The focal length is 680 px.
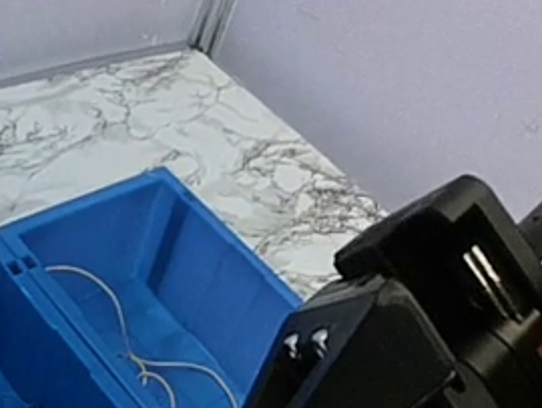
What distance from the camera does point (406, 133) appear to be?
0.806m

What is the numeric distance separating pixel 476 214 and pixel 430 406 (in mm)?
61

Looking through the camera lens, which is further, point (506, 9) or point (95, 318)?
point (506, 9)

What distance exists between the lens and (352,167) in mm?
875

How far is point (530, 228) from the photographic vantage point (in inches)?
6.47

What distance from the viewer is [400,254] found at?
0.144 meters

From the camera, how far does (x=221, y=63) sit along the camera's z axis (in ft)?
3.203

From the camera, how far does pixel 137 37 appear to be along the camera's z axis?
34.61 inches

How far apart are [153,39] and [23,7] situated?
0.227 meters

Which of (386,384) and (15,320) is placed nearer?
(386,384)

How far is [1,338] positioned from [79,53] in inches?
18.82

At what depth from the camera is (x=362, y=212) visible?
77.2 centimetres

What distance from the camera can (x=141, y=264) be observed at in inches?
22.15

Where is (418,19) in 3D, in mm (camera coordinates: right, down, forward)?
(171, -214, 755)

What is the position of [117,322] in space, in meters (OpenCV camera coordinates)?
(-0.124, 0.095, 0.532)

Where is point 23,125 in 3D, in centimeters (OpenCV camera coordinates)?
(-25.8, -8.8, 68.2)

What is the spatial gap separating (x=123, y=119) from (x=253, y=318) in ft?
1.139

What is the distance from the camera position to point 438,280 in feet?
0.451

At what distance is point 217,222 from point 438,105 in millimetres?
378

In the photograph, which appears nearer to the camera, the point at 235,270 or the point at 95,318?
the point at 235,270

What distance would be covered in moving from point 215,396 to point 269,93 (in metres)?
0.519

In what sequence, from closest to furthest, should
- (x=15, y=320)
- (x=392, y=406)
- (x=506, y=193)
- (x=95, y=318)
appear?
1. (x=392, y=406)
2. (x=15, y=320)
3. (x=95, y=318)
4. (x=506, y=193)

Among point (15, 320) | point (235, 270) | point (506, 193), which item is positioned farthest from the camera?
point (506, 193)
